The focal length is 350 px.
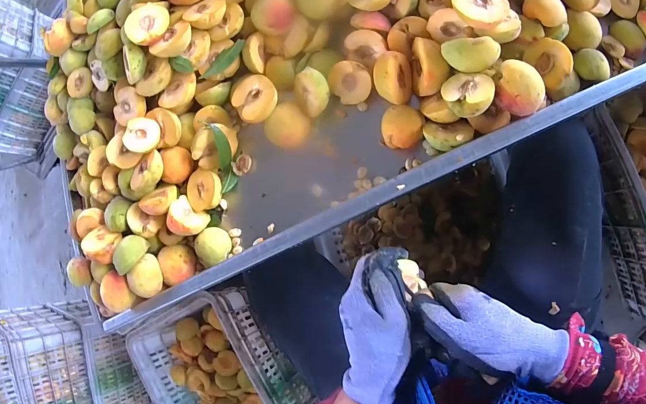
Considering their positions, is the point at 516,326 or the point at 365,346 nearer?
the point at 516,326

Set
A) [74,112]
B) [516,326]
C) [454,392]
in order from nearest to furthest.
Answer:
[516,326] → [454,392] → [74,112]

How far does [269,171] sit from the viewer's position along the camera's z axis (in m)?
0.51

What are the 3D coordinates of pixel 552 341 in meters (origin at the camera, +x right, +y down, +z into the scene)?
(0.191, 0.113, 0.231)

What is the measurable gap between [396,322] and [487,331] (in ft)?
0.26

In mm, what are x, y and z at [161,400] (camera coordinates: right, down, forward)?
(-421, 494, 728)

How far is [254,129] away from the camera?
52.3 centimetres

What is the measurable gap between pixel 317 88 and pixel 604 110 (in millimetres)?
488

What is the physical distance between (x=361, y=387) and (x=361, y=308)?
0.08 meters

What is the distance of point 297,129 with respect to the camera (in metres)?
0.47

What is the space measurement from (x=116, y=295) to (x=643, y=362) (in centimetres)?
69.1

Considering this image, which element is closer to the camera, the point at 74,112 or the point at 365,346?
the point at 365,346

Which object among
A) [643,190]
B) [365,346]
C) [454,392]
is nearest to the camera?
[365,346]

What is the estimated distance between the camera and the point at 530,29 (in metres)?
0.34

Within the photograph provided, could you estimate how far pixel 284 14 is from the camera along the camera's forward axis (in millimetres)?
448

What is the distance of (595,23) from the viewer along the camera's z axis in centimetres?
32.9

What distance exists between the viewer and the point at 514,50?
0.37 meters

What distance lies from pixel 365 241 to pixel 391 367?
1.295 ft

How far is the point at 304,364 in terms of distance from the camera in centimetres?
49.3

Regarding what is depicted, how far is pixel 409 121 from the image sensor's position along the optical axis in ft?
1.34

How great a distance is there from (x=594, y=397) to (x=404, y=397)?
0.19 meters

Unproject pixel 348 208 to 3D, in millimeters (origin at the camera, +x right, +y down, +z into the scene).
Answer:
(29, 7, 402)

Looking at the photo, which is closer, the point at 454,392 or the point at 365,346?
the point at 365,346
